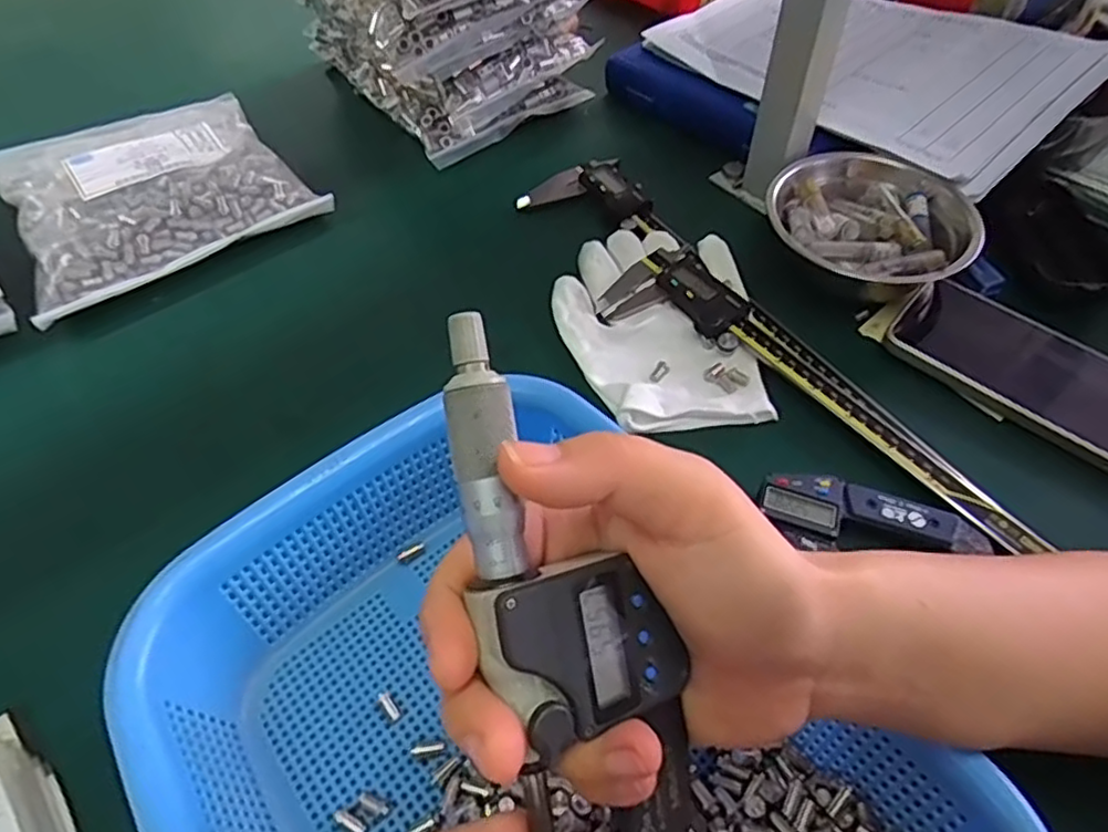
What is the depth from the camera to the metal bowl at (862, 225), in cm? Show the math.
Edges: (786, 166), (963, 270)
Actual span parallel to the image plane ≈ 13.1 cm
Apparent span = √((963 − 786)² + (270 − 166)²) = 205 px
Focal length ≈ 710 px
Distance from the camera = focal length × actual span / apparent span = 710 × 13.1 / 205 = 45.4 cm
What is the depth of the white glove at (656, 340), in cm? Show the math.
Edges: (551, 295), (745, 295)
Actual span parallel to the image plane ≈ 12.0 cm
Apparent span = 745 − 551 = 194 px
Distance from the camera = focal length × actual span / apparent span = 710 × 12.0 / 194 = 43.9 cm
